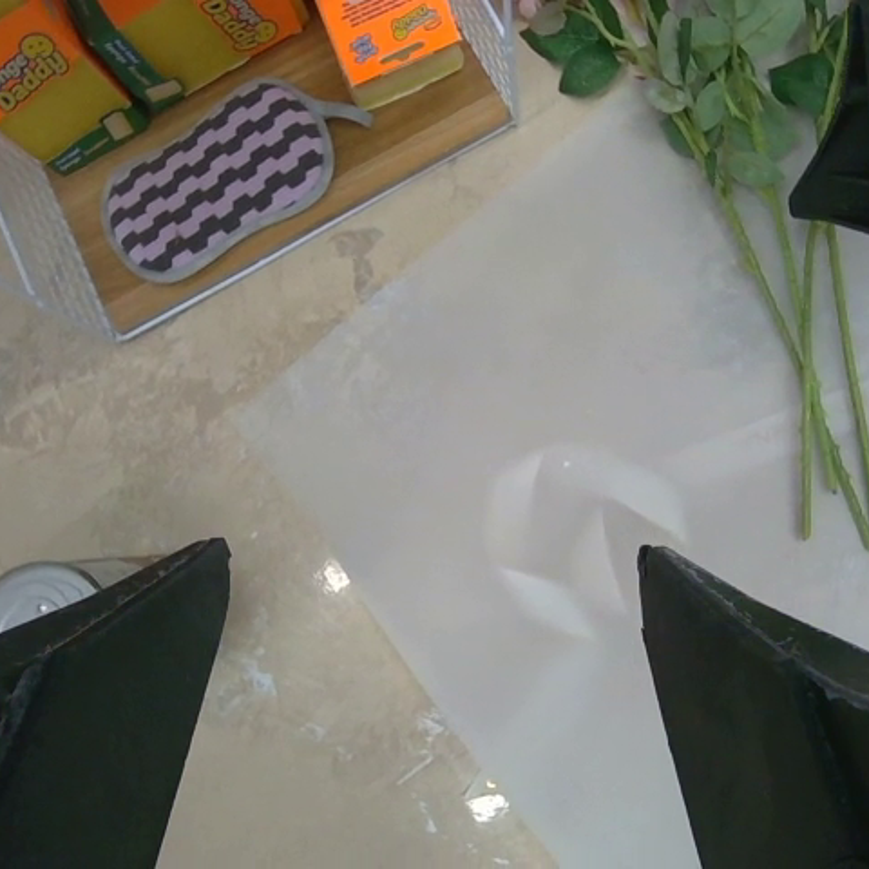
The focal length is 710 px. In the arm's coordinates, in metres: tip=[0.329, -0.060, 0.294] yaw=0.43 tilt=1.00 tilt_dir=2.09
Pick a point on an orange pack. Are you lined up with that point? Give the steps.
Orange pack: at (379, 37)
Going straight down, the gripper lands at: (511, 551)
Gap right in the picture ≈ -0.070 m
Gap up in the picture ≈ 0.294 m
Picture right, in the arm's axes = (cos(yaw), sin(yaw)) = (cos(0.43), sin(0.43)) = (0.909, 0.417)
Picture up, in the arm's axes = (-sin(yaw), cos(yaw)) = (-0.417, 0.909)
Move = gap right × picture right + gap up × picture up = -0.070 × (0.909, 0.417) + 0.294 × (-0.417, 0.909) = (-0.186, 0.238) m
Target = tip + move = (0.329, -0.060) + (-0.186, 0.238) = (0.143, 0.178) m
Distance to move = √((-0.186)² + 0.238²) = 0.302 m
Lined up (within 0.02 m)? 0.302 ≥ 0.02, so no
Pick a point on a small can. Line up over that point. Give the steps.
Small can: at (33, 589)
Going straight down, the gripper lands at: (511, 551)
Gap right in the picture ≈ -0.223 m
Gap up in the picture ≈ -0.019 m
Picture right, in the arm's axes = (cos(yaw), sin(yaw)) = (cos(0.43), sin(0.43)) = (0.909, 0.417)
Picture up, in the arm's axes = (-sin(yaw), cos(yaw)) = (-0.417, 0.909)
Move = gap right × picture right + gap up × picture up = -0.223 × (0.909, 0.417) + (-0.019) × (-0.417, 0.909) = (-0.195, -0.110) m
Target = tip + move = (0.329, -0.060) + (-0.195, -0.110) = (0.134, -0.170) m
Distance to move = √((-0.195)² + (-0.110)²) = 0.224 m
Lined up before moving (within 0.02 m)? 0.224 ≥ 0.02, so no
